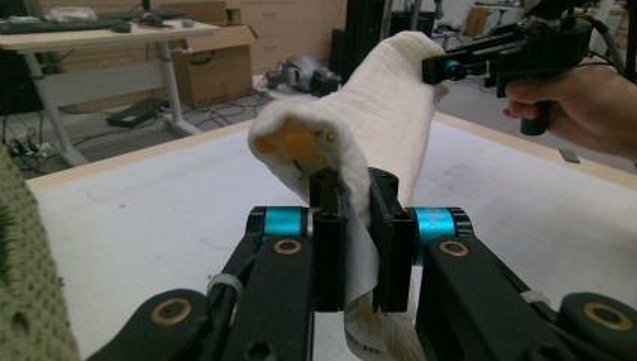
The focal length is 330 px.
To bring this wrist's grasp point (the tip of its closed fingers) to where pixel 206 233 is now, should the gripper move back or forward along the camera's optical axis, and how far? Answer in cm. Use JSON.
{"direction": "forward", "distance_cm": 21.0}

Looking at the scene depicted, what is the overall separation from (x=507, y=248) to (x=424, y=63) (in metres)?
0.199

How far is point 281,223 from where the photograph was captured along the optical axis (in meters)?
0.085

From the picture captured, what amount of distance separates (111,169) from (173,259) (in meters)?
0.203

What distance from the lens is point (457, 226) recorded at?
82mm

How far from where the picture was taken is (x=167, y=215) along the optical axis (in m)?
0.342

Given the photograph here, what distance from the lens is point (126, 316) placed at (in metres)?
0.242

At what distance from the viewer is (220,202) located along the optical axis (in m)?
0.366

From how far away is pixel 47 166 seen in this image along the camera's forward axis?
1636 mm

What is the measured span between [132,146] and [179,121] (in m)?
0.299

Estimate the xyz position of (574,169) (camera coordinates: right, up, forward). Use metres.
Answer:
(0.385, 0.015, 0.483)

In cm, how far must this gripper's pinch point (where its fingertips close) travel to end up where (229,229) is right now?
24.3

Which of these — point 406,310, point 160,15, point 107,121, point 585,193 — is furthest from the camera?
point 107,121

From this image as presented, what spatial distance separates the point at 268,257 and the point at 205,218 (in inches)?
11.67

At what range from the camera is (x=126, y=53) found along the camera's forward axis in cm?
209.0

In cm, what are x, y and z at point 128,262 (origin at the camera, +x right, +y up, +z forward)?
(-16.8, -7.4, 28.7)

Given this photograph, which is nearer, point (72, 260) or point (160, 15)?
point (72, 260)

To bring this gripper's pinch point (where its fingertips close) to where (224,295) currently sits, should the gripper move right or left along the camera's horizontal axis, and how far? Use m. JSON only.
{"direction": "left", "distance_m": 0.029}

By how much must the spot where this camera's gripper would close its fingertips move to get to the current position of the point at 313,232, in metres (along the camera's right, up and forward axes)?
(-0.012, -0.007, -0.031)

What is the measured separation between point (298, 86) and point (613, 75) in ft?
8.075

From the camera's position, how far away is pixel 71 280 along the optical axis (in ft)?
0.875

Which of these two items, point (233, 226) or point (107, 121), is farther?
point (107, 121)

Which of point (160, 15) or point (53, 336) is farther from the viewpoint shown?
point (160, 15)

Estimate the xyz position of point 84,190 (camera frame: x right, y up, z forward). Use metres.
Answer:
(-0.271, -0.013, 0.376)

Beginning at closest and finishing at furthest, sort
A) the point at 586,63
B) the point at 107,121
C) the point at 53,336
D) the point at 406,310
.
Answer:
the point at 406,310 < the point at 53,336 < the point at 586,63 < the point at 107,121

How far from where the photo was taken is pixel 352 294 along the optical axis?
3.32 inches

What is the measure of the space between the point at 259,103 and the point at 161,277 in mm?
2399
